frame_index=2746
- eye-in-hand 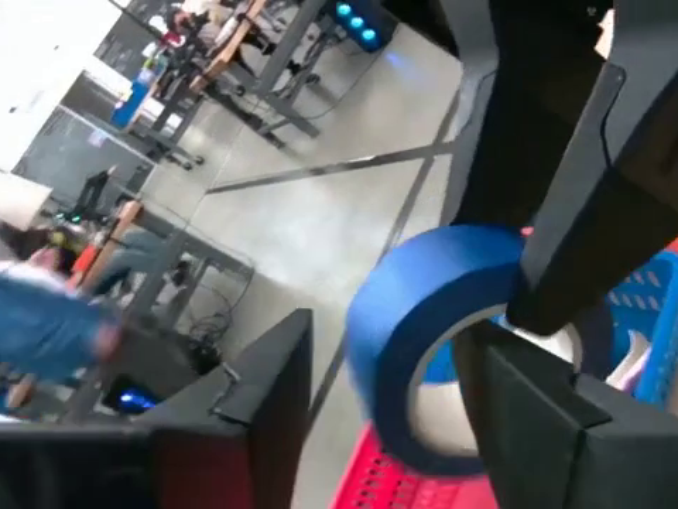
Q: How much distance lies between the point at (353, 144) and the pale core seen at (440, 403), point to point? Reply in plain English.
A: Just about 9.1 ft.
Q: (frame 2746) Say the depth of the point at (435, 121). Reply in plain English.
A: 7.2 ft, roughly.
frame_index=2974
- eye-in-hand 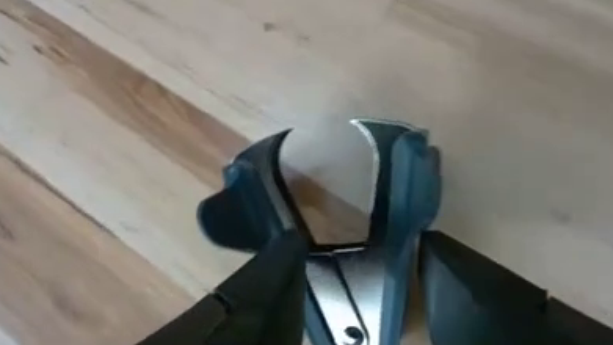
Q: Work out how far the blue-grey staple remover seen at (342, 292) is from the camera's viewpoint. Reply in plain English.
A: Roughly 0.4 ft.
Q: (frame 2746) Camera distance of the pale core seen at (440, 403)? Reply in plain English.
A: 0.4 ft, roughly.
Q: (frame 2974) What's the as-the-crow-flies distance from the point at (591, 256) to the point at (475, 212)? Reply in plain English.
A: I get 0.1 ft.
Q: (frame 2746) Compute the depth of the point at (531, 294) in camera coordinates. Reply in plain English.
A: Around 0.3 ft.
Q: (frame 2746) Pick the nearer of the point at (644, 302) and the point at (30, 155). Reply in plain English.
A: The point at (644, 302) is nearer the lens.
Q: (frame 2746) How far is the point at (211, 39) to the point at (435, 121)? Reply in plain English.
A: I'd say 6.2 ft.
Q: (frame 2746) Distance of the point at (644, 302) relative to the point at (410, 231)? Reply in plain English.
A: Best guess: 5.4 ft.
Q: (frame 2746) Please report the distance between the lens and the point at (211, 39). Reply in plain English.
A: Depth: 10.5 ft.
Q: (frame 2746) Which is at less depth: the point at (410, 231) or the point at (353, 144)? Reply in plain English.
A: It's the point at (410, 231).
